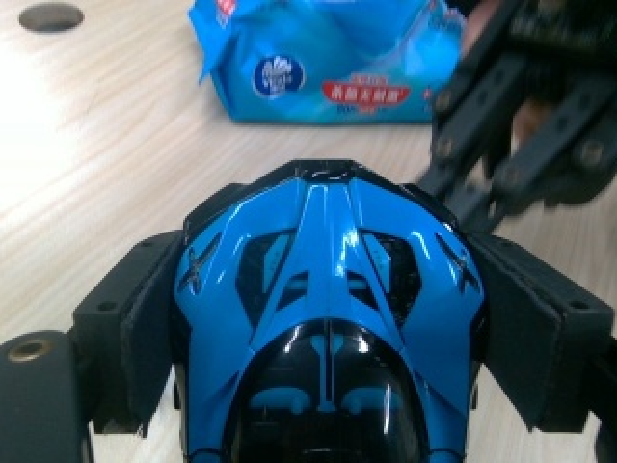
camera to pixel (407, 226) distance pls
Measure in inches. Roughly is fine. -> 3 in
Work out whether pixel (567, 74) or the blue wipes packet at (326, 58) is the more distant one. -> The blue wipes packet at (326, 58)
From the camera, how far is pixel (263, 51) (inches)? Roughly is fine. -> 11 in
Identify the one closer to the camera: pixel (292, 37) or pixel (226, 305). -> Pixel (226, 305)
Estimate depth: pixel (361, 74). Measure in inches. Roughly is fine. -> 11 in
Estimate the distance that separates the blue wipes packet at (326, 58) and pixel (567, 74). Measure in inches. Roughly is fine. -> 6 in
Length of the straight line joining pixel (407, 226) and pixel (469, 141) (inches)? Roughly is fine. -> 4 in
